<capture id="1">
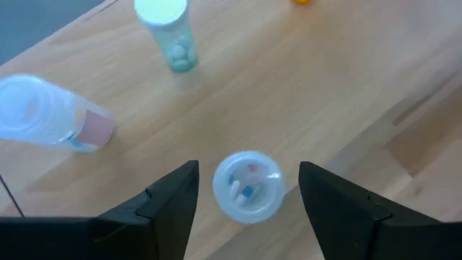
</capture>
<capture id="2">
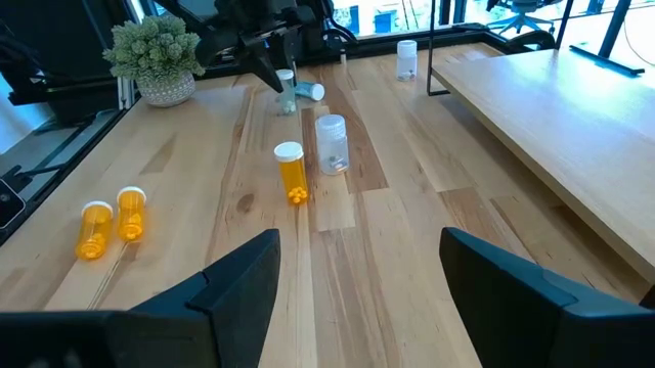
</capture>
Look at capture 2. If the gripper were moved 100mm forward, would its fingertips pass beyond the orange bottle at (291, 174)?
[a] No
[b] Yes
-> [a] No
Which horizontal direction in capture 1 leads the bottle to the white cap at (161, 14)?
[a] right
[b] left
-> [a] right
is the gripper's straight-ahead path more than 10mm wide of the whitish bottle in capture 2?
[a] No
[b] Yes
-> [b] Yes
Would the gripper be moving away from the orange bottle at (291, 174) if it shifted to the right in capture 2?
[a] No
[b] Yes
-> [b] Yes
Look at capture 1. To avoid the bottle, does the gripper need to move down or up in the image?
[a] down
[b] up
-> [a] down
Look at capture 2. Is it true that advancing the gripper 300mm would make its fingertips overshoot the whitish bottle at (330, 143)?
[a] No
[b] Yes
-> [b] Yes
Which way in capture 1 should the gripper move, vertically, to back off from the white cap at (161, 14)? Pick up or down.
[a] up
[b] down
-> [b] down
